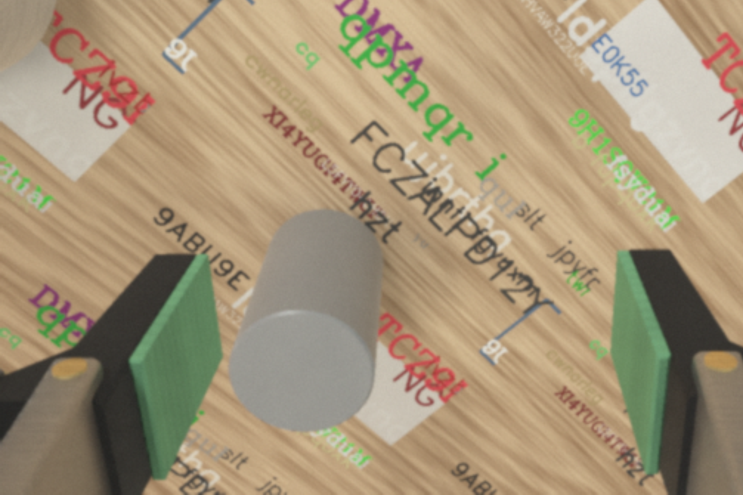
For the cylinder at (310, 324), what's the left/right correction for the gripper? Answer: 1.4 in to the left
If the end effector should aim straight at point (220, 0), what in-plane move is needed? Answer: 2.8 in to the left, 1.3 in up
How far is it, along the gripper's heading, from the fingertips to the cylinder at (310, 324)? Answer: 2.9 in
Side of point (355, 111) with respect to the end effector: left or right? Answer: left
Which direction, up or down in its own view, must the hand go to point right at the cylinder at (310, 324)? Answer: down
